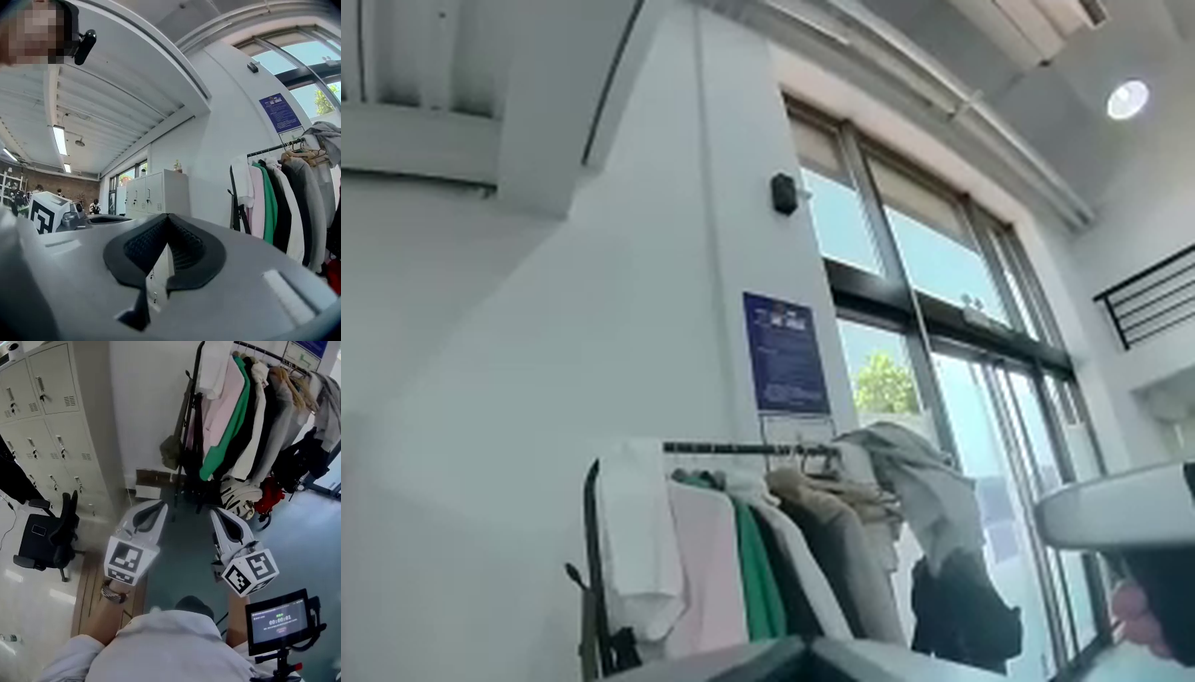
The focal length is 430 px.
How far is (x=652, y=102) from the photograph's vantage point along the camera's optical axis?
1980 mm

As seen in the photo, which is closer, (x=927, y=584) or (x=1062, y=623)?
(x=927, y=584)

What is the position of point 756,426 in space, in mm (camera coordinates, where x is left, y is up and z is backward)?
(38, -258, -1312)

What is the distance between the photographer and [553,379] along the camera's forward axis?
1086mm

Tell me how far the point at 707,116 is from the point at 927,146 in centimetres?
323.4

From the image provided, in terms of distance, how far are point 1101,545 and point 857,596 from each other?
0.769 m

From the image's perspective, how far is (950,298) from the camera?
343.4 centimetres

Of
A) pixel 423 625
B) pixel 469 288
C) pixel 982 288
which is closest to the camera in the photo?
pixel 423 625

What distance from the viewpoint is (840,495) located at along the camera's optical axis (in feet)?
3.081

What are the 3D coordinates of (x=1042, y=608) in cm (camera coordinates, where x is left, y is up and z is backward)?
(-186.1, -175.7, -223.8)

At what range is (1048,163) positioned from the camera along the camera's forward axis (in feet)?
17.385

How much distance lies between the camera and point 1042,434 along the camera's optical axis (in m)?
3.227

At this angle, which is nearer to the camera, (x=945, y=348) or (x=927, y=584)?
(x=927, y=584)

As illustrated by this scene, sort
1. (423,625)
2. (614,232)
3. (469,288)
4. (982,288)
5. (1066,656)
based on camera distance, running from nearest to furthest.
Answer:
1. (423,625)
2. (469,288)
3. (614,232)
4. (1066,656)
5. (982,288)

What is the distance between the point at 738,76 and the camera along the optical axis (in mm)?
2566

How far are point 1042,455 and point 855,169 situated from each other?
2.857 m

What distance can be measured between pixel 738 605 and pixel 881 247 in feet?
9.473

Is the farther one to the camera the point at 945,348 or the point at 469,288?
the point at 945,348

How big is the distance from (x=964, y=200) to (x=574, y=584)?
18.431 ft

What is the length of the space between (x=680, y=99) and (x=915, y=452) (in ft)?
6.490

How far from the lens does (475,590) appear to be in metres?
0.735

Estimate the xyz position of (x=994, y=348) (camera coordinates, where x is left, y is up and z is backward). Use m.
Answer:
(-1.803, -0.010, -3.258)

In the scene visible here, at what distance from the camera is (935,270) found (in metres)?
3.631
